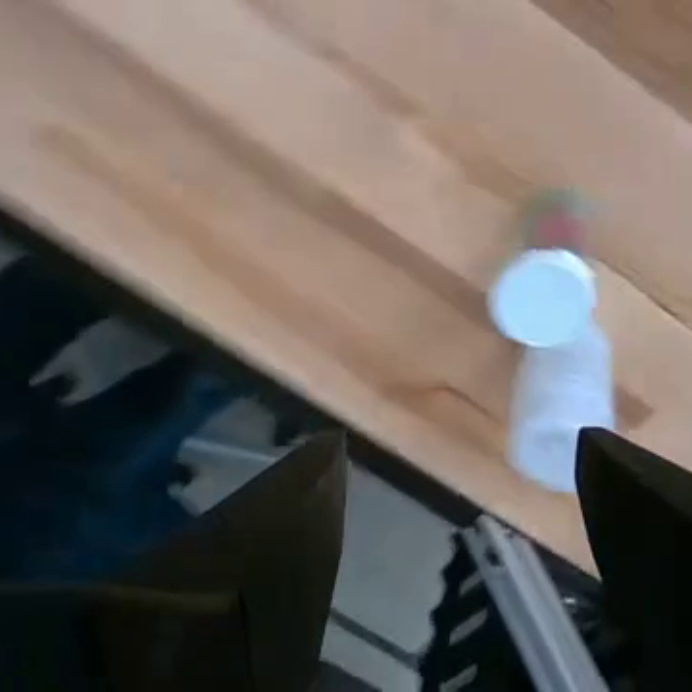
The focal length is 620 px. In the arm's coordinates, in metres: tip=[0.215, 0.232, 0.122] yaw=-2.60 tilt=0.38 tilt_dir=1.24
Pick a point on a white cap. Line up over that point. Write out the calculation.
White cap: at (541, 298)
Where the gripper would land: (532, 264)
Error right in the picture ≈ 0.004 m
Error up in the picture ≈ -0.009 m
Picture right, in the arm's axes = (cos(yaw), sin(yaw)) = (cos(-2.60), sin(-2.60)) = (-0.857, -0.516)
Picture up, in the arm's axes = (-sin(yaw), cos(yaw)) = (0.516, -0.857)
Move = error right * picture right + error up * picture up = 0.004 * (-0.857, -0.516) + (-0.009) * (0.516, -0.857) = (-0.008, 0.006) m
New position = tip + move = (0.215, 0.232) + (-0.008, 0.006) = (0.207, 0.238) m
Distance to move = sqrt((-0.008)^2 + 0.006^2) = 0.010 m
Lined up before the move (within 0.02 m)? 0.010 < 0.02, so yes
